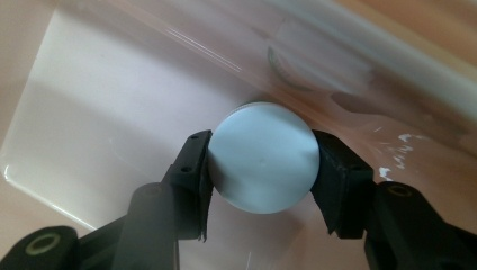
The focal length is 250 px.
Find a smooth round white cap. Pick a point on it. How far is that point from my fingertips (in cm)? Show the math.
Where the fingertips would meet: at (257, 153), depth ≈ 11.2 cm
Smooth round white cap: at (263, 151), depth ≈ 7.7 cm
Ahead = object depth − fingertip depth = 7.7 − 11.2 = -3.5 cm
Right of the fingertips ≈ -0.1 cm
Down from the fingertips ≈ -0.3 cm
Total distance = √(ahead² + right² + down²) = √((-3.5)² + (-0.1)² + (-0.3)²) = 3.5 cm
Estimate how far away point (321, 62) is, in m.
0.138
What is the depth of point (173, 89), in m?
0.150
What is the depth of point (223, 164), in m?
0.080
